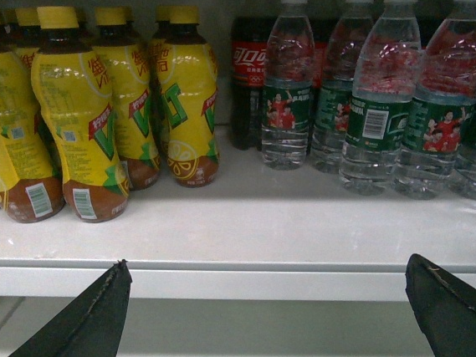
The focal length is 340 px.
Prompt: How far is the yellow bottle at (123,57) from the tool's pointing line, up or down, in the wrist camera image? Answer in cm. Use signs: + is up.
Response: 2.2

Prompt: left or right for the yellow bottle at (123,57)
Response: left

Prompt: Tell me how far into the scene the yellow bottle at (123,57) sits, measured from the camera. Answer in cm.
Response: 34.4

